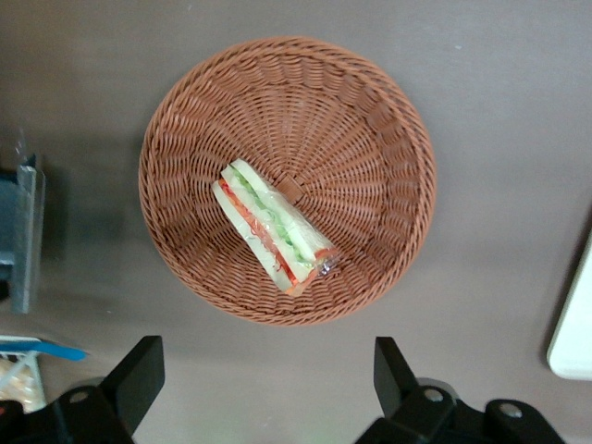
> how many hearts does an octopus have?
an octopus has three hearts.
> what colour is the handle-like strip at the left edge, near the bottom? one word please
blue
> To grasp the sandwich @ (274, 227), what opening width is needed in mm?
56
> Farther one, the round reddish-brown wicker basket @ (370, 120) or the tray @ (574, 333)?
tray
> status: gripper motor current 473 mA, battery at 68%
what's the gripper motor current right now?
the gripper motor current is 473 mA.
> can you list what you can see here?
there's a wicker basket with a wrapped sandwich in it, black gripper fingers, a pale object on the right, and some partly visible items on the left, one with a blue strip.
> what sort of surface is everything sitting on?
a smooth, plain grey surface
